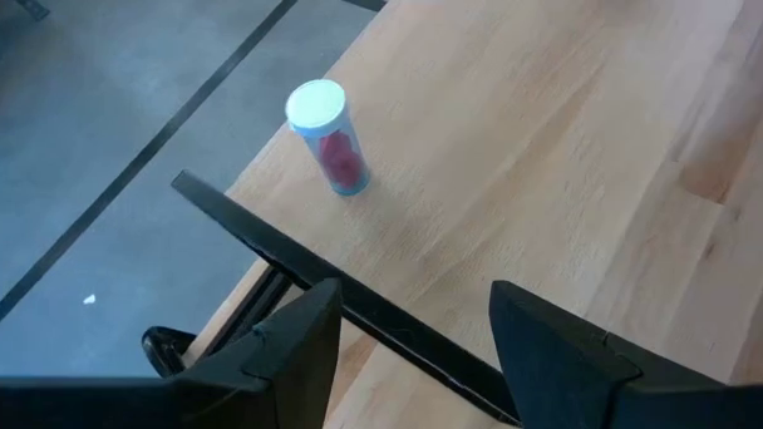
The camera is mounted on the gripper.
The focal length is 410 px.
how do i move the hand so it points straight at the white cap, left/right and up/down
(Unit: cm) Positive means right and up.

[-4.0, 4.7]

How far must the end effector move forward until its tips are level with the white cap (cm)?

8.2

